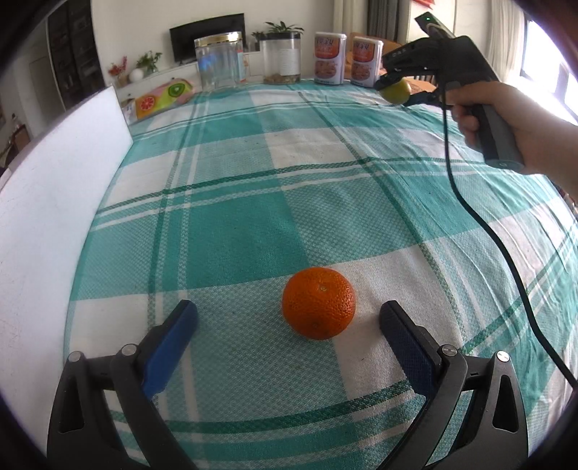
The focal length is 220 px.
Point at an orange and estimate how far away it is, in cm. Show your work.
Position in the image: (318, 296)
Edge pixels: (282, 303), (355, 303)
Apparent size = 355 - 282 = 73 px
Physical size: about 3.2 cm
Distance = focal length * physical size / apparent size = 220 * 3.2 / 73 = 9.6 cm
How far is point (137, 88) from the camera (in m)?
1.715
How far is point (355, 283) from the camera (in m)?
0.120
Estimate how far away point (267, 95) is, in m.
0.318
